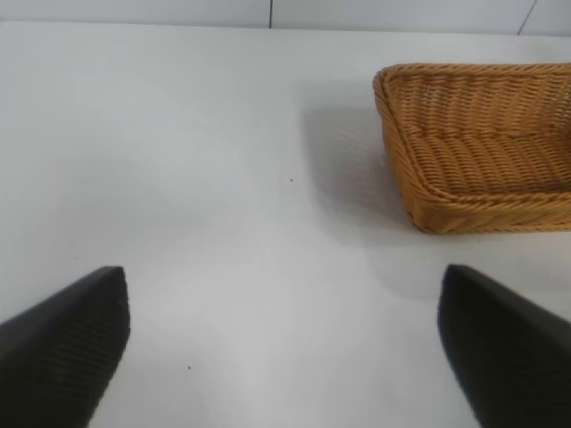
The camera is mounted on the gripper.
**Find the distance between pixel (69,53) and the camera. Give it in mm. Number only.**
595

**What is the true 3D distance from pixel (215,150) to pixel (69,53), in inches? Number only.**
10.0

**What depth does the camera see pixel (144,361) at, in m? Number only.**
0.366

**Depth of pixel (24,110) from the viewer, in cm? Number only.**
52.6

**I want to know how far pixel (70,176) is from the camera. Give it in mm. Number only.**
474

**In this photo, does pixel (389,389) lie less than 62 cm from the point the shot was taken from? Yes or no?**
yes

